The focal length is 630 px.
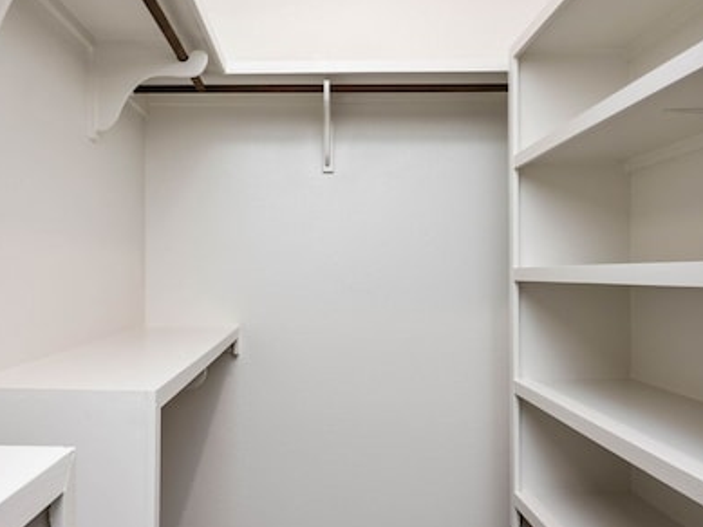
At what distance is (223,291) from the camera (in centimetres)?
219

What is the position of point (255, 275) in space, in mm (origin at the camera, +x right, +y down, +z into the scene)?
(-339, 42, 2193)

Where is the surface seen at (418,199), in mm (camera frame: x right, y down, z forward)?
(224, -220, 2218)

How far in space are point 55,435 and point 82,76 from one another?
1.02 metres

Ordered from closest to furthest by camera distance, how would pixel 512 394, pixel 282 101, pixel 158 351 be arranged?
pixel 158 351
pixel 512 394
pixel 282 101

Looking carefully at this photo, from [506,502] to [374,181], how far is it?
1192 millimetres

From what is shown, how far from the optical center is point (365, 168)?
2212 millimetres

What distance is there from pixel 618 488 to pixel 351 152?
131 cm

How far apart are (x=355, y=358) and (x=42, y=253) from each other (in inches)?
45.3

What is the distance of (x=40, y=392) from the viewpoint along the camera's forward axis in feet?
3.30

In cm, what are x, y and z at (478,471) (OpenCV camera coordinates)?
(43, 72, 222)

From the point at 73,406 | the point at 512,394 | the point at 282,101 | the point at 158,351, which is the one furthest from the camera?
the point at 282,101

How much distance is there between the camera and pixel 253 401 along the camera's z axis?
7.18 feet

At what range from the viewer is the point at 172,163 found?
2.18m

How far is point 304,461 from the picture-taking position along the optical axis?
219 centimetres

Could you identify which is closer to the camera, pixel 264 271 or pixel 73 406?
pixel 73 406

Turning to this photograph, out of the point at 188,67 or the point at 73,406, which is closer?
the point at 73,406

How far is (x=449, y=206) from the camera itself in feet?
7.29

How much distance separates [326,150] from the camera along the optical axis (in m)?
2.15

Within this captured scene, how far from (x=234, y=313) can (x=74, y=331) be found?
0.71m

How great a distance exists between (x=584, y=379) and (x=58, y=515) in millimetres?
1495

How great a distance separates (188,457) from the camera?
2166 mm
